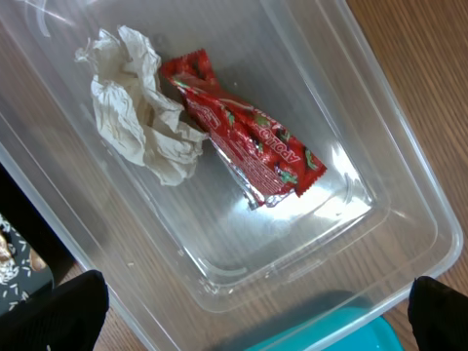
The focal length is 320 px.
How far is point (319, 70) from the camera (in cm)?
26.0
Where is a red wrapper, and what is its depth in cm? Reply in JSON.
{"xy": [276, 167], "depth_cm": 22.5}
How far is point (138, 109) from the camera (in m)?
0.22
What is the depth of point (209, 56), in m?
0.26
